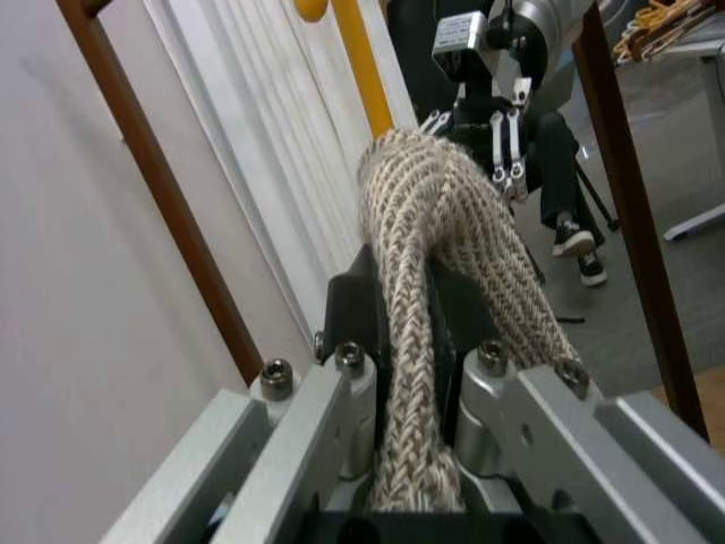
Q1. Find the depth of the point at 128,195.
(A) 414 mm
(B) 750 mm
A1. B

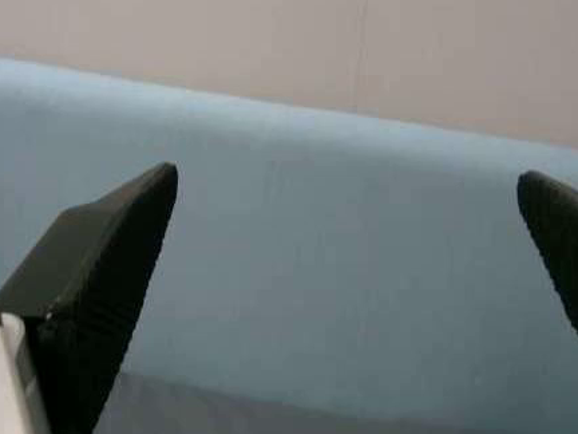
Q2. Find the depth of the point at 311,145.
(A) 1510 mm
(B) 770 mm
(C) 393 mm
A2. C

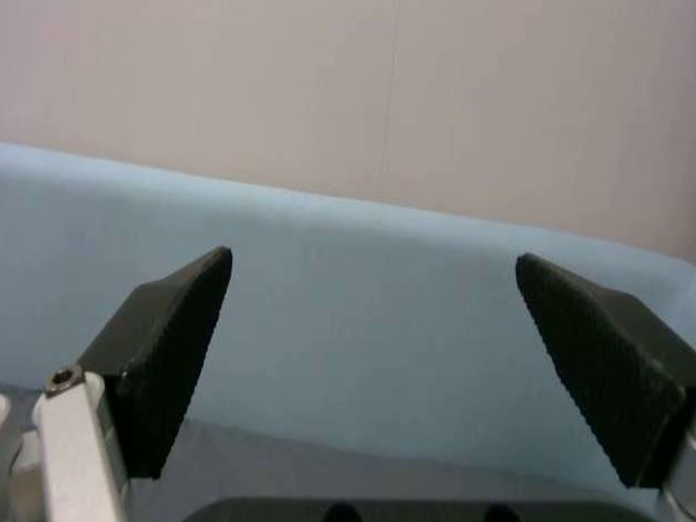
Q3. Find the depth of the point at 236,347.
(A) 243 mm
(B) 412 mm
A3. B

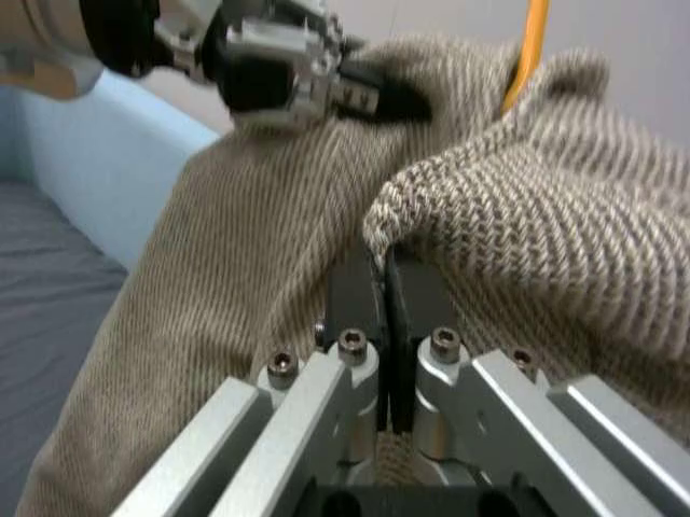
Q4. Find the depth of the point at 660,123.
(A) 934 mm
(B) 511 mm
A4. B

